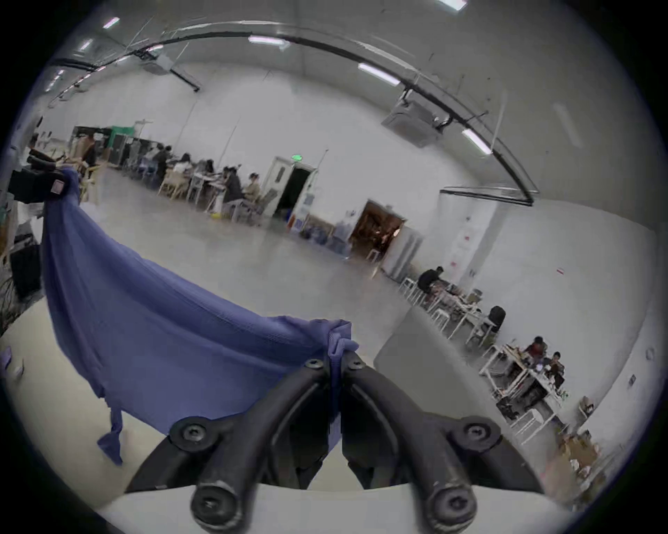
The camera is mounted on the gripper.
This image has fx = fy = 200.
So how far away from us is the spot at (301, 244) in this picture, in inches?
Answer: That's 213.0 inches.
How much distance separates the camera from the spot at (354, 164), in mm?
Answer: Approximately 6172 millimetres.
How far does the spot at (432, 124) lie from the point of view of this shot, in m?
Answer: Maybe 2.577 metres.
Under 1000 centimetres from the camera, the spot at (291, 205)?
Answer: yes
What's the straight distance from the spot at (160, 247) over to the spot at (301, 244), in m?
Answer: Around 3.722 metres.
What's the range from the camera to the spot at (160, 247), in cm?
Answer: Approximately 199.7 centimetres.
